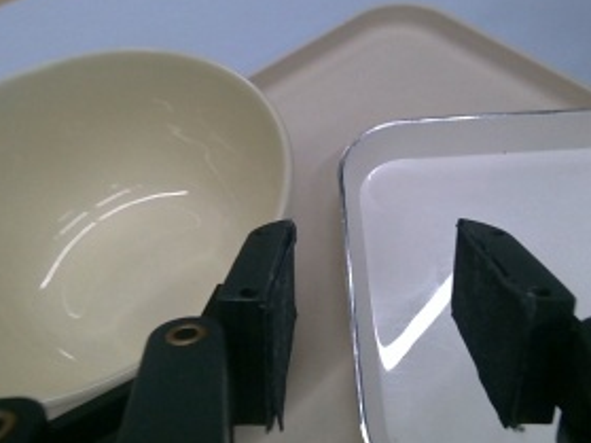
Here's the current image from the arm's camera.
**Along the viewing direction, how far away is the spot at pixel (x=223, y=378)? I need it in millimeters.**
61 mm

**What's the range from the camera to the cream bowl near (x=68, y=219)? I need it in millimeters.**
197 mm

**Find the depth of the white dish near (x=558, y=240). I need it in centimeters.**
18.2 cm

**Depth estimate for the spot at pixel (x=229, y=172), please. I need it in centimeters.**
18.1 cm

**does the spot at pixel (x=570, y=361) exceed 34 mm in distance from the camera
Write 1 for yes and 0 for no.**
1

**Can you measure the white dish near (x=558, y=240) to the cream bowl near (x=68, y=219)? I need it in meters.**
0.202 m

